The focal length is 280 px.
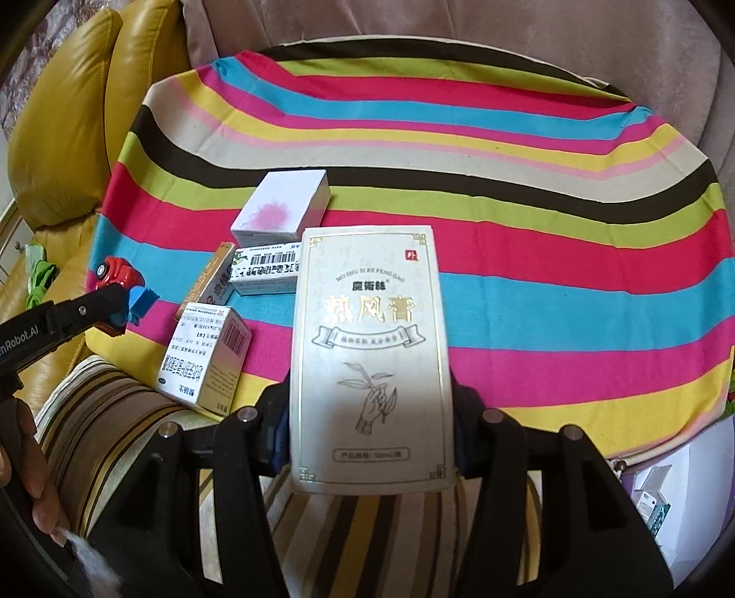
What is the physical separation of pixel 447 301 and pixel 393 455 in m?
0.150

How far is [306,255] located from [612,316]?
0.853 ft

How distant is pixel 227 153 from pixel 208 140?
0.142 ft

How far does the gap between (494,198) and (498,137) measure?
18.2 cm

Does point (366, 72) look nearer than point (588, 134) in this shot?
No

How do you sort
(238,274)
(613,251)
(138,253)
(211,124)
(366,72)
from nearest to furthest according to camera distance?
(238,274)
(613,251)
(138,253)
(211,124)
(366,72)

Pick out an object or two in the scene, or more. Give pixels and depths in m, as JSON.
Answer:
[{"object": "cream carton", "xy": [372, 354], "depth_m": 0.086}, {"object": "pink blot", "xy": [283, 207], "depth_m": 0.228}]

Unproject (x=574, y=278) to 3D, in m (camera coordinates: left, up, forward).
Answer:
(-0.188, 0.008, 0.213)

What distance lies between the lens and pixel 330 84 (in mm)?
449

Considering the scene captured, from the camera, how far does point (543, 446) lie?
0.206 ft

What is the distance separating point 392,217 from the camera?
265 millimetres

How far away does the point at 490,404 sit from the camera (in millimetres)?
161

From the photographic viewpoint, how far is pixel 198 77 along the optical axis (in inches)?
12.16

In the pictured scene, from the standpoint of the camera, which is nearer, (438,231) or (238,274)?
(238,274)

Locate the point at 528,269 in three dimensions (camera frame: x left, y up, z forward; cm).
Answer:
(-13.8, 1.5, 22.2)

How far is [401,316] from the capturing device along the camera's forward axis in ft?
0.299

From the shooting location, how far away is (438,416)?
0.078m

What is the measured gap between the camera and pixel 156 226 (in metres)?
0.277
